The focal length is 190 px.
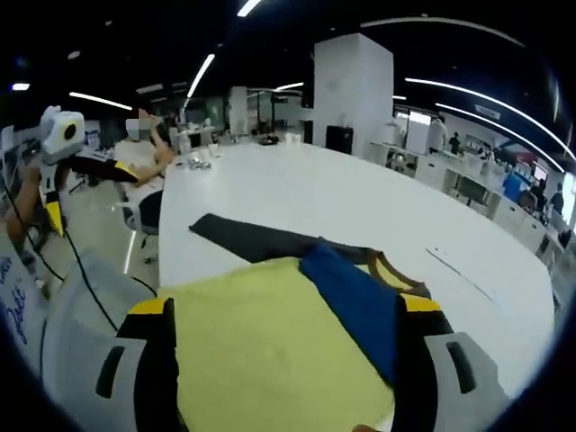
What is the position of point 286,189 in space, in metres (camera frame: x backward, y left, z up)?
(-0.689, -0.008, 0.098)

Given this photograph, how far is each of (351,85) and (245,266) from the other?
9.876 feet

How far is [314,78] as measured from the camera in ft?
8.95

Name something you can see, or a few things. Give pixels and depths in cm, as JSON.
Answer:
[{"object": "yellow sheet", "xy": [261, 351], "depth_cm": 21.0}, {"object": "blue garment", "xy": [355, 298], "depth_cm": 28.2}]

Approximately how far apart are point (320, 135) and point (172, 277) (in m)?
3.30

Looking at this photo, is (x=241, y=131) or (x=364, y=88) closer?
(x=364, y=88)

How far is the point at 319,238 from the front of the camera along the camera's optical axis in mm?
430

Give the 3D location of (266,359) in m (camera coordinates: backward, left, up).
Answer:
(-0.199, 0.023, -0.190)

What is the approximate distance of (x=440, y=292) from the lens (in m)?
0.27

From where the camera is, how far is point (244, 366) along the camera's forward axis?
187 millimetres

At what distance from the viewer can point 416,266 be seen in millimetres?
340

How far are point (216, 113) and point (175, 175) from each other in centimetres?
538.8

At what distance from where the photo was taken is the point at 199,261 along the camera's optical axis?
1.194 feet

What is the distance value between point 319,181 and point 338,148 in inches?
83.84

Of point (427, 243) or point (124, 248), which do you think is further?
point (124, 248)

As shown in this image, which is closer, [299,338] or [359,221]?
[299,338]

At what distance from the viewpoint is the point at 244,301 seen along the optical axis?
284mm

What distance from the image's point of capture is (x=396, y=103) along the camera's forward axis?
15.216ft
